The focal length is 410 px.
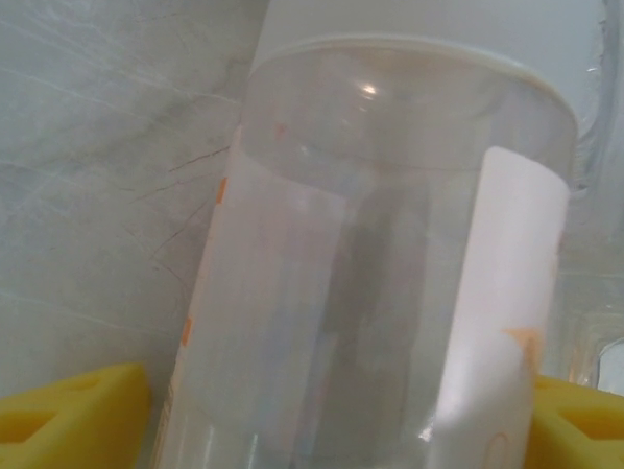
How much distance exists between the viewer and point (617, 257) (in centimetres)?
11.9

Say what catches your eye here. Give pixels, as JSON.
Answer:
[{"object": "clear bottle", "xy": [391, 271]}]

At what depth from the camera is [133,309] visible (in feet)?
0.311

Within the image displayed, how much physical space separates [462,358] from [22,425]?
73 millimetres

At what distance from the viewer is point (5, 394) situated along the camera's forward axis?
0.089 m

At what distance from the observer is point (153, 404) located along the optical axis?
95mm

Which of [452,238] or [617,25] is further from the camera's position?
[617,25]

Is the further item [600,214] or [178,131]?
[600,214]

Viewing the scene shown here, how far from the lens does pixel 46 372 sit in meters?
0.091

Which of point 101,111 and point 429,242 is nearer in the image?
point 429,242

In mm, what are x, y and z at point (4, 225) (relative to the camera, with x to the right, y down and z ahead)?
(-69, -2, 90)

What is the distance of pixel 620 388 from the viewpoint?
0.391ft

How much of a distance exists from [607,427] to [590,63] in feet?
0.330

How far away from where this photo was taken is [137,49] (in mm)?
96

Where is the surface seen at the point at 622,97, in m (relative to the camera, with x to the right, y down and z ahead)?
(0.091, -0.040, 0.121)

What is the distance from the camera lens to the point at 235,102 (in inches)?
3.96

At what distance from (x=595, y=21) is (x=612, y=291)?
0.079 m

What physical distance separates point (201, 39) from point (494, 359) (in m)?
0.094
